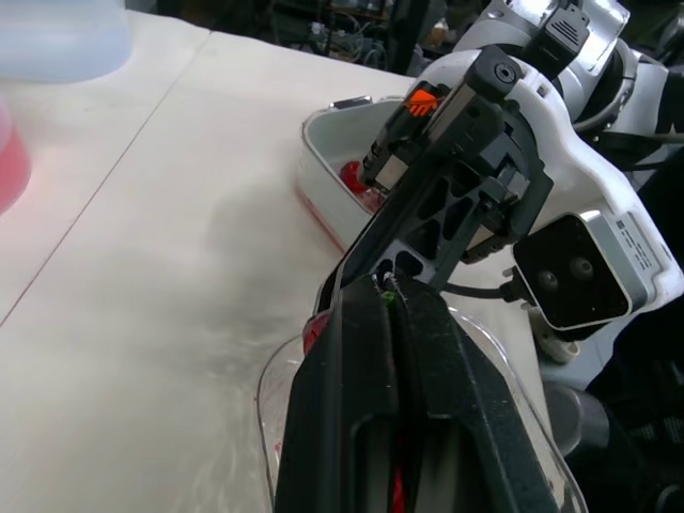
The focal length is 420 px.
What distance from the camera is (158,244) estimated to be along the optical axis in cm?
34.0

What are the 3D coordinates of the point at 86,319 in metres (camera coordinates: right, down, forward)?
(-0.179, 0.042, 0.289)

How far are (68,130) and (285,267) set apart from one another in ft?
0.85

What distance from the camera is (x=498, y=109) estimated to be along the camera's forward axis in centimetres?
11.8

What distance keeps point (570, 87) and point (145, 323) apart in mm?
292

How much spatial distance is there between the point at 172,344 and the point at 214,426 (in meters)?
0.07

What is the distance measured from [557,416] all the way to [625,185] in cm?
38.8

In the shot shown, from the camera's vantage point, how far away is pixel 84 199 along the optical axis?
13.96 inches

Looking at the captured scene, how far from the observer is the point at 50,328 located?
0.28 m

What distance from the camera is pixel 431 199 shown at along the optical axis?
0.13 m

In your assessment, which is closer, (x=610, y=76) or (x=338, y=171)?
(x=610, y=76)

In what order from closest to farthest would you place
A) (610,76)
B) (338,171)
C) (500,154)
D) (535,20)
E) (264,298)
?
(500,154), (535,20), (610,76), (264,298), (338,171)

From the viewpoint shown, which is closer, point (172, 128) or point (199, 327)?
point (199, 327)

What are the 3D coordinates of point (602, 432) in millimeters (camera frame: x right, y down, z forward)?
(259, 174, 418)

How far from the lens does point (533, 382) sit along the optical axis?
1.086 ft

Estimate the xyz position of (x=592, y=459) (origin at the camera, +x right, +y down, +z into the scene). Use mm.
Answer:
(244, 196, 408)

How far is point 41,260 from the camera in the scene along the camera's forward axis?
1.023 ft

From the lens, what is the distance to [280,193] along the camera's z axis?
39.7cm

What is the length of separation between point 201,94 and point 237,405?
360 millimetres

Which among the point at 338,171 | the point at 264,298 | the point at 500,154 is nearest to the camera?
the point at 500,154

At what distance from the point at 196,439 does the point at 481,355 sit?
0.769 ft

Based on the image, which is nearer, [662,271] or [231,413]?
[662,271]

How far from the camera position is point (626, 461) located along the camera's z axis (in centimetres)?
38.6
